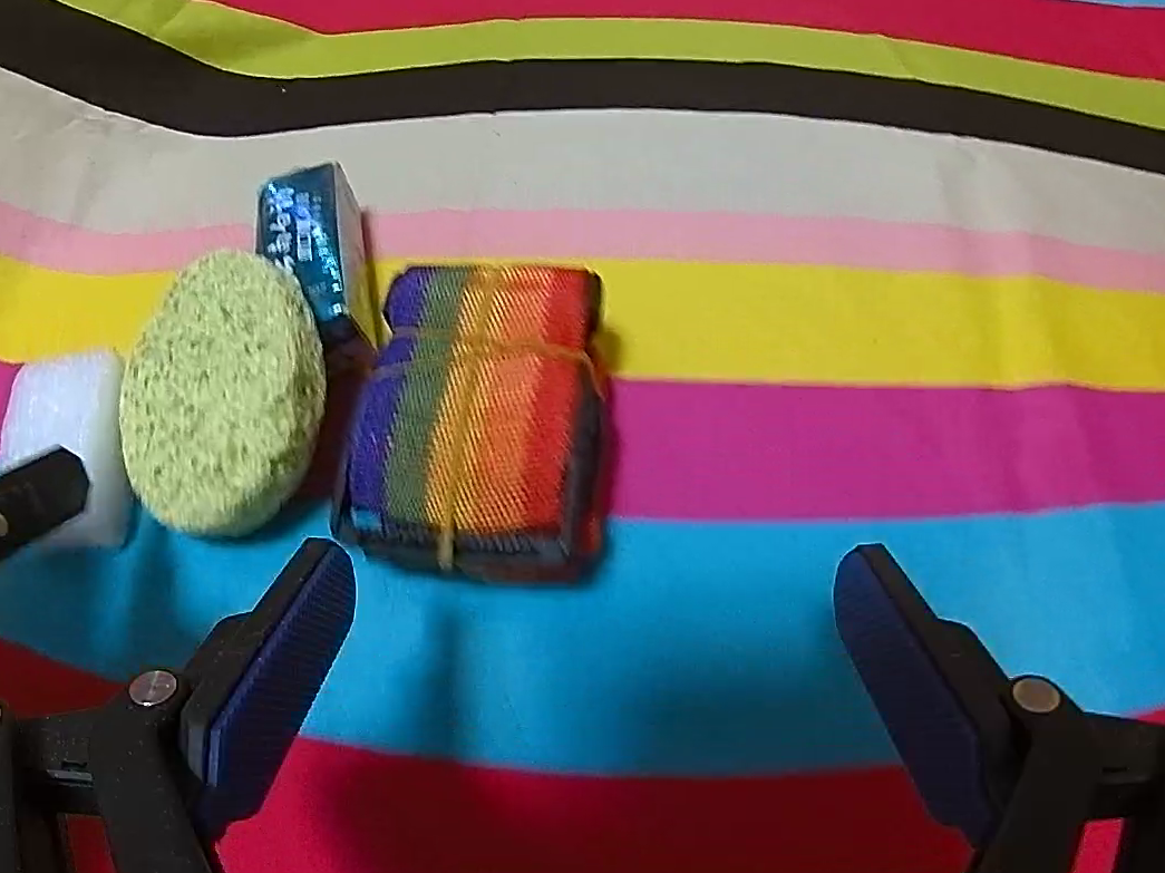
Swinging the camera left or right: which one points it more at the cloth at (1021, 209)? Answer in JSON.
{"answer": "right"}
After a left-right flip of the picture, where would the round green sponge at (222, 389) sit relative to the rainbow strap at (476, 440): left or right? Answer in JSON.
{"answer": "right"}
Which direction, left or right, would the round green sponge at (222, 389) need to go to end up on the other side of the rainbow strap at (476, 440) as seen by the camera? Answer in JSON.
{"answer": "right"}
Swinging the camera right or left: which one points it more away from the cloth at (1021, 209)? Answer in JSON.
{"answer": "left"}
